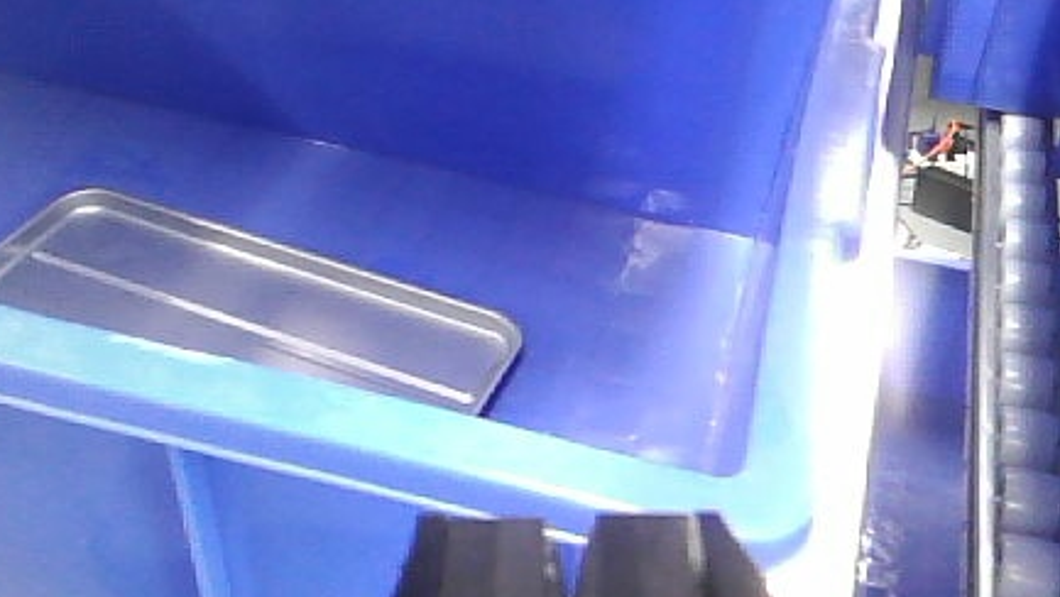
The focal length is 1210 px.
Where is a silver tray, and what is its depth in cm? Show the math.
Position in the image: (238, 326)
Edge pixels: (9, 237), (511, 359)
Apparent size = √((511 − 9)² + (359 − 237)²) = 517 px
Real size ≈ 24.2 cm
Distance = focal length × real size / apparent size = 1210 × 24.2 / 517 = 56.6 cm
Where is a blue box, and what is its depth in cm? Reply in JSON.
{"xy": [581, 187], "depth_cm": 61.1}
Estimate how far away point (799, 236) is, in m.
0.335
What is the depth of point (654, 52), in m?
0.557
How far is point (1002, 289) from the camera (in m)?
0.602
